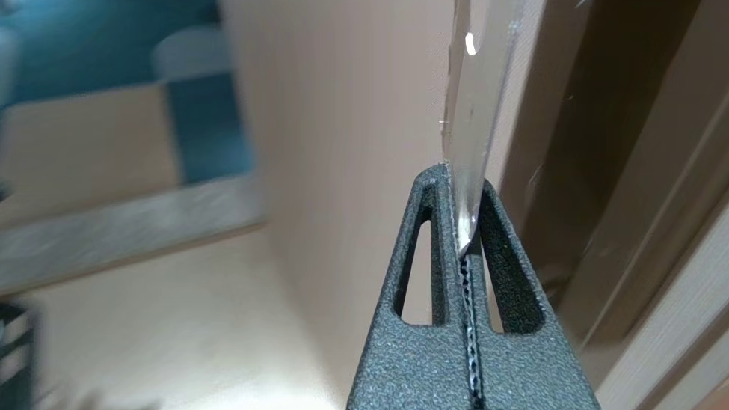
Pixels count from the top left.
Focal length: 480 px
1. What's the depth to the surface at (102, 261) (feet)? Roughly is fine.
4 feet
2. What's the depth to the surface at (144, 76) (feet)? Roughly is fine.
6 feet
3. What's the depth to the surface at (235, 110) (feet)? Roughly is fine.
6 feet
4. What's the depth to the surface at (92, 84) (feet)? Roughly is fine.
6 feet
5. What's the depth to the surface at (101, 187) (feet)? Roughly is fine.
5 feet
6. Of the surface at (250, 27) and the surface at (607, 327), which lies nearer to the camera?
the surface at (607, 327)
